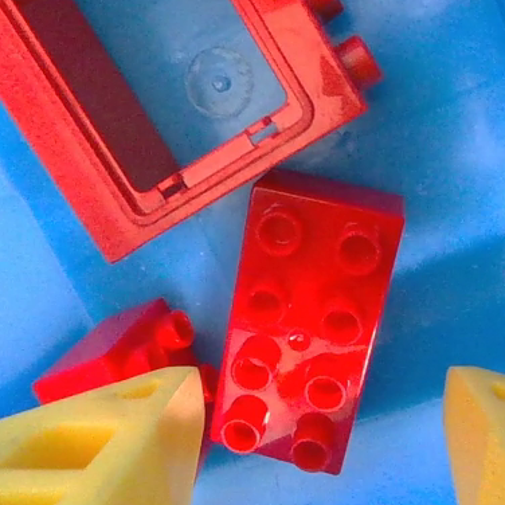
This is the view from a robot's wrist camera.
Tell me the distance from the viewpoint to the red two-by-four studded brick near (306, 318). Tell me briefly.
Roughly 0.109 m from the viewpoint.
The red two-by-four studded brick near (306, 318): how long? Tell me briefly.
0.063 m end to end.
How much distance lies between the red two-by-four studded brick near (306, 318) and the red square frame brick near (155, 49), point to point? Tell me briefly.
Looks like 0.069 m.
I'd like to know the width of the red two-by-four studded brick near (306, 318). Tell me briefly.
Just about 0.030 m.
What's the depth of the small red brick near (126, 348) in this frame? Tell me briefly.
I'd estimate 0.114 m.
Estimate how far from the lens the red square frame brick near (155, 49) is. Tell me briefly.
Depth: 0.120 m.
